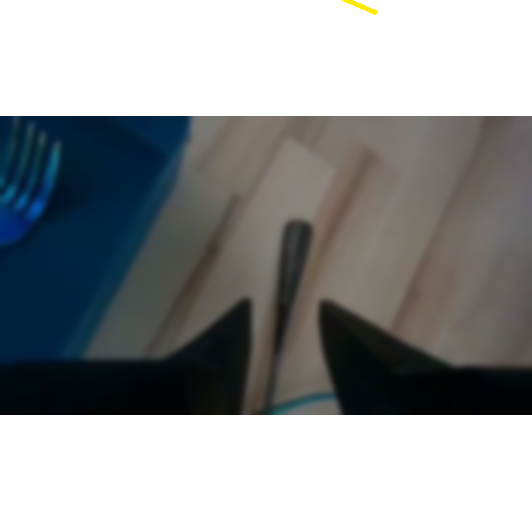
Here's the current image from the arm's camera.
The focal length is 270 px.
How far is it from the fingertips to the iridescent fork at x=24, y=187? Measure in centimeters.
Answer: 14.9 cm
